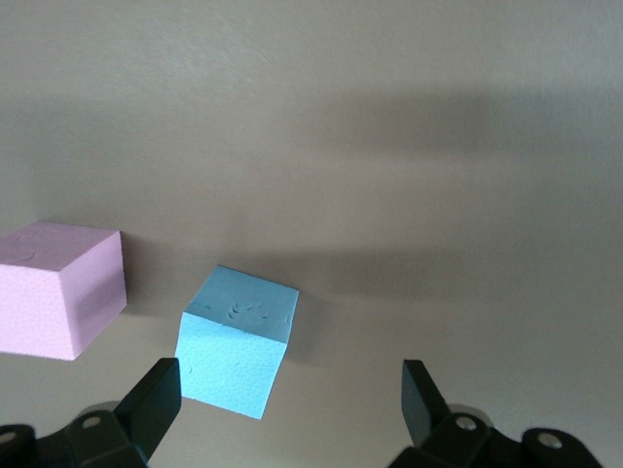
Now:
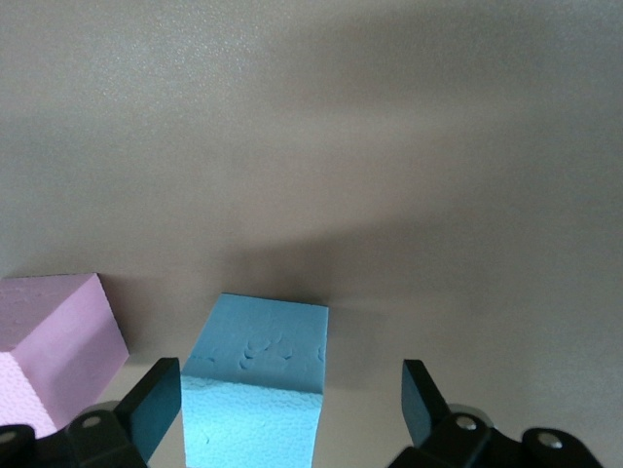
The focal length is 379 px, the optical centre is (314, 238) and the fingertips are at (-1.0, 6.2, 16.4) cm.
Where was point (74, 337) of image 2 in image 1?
[96, 276]
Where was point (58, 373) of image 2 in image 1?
[82, 299]
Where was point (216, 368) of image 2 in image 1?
[211, 313]
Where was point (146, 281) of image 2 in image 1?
[158, 245]
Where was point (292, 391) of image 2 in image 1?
[265, 338]
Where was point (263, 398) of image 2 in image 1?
[243, 340]
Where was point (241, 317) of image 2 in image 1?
[232, 284]
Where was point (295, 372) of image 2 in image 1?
[268, 327]
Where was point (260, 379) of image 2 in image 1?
[242, 327]
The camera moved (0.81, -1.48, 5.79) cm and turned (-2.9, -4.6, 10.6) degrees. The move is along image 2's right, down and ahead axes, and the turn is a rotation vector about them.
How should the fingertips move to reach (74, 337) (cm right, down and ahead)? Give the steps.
In image 1: (96, 276)
Lens distortion: small
Corrected for the turn = (96, 276) rotated by (2.9, 4.6, -10.6) degrees = (144, 291)
Parallax in x = 144 − 74 = 70 px
Pixels from centre = 144 − 314 = -170 px
Depth = (focal length × move right − pixels from centre × move ahead) / parallax = (379 × 0.81 − (-170) × 5.79) / 70 = (306.99 − (-984.3)) / 70 = 1291.29 / 70 = 18.4 cm
Right of the camera ≈ -11.8 cm
Down from the camera ≈ 4.9 cm
Offset = (right, down, depth) − fingertips = (-11.8, 4.9, 18.4) − (-1.0, 6.2, 16.4) = (-10.8, -1.3, 2.0) cm
Would closing now pinch that exact spot? no
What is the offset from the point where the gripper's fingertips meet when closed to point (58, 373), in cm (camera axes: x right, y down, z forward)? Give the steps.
In image 1: (82, 299)
Lens distortion: small
Corrected for the turn = (82, 299) rotated by (2.9, 4.6, -10.6) degrees = (136, 314)
Parallax in x = 136 − 58 = 78 px
Pixels from centre = 136 − 314 = -178 px
Depth = (focal length × move right − pixels from centre × move ahead) / parallax = (379 × 0.81 − (-178) × 5.79) / 78 = (306.99 − (-1030.62)) / 78 = 1337.61 / 78 = 17.1 cm
Right of the camera ≈ -11.7 cm
Down from the camera ≈ 6.2 cm
Offset = (right, down, depth) − fingertips = (-11.7, 6.2, 17.1) − (-1.0, 6.2, 16.4) = (-10.7, 0.0, 0.7) cm
Would closing now pinch that exact spot? no
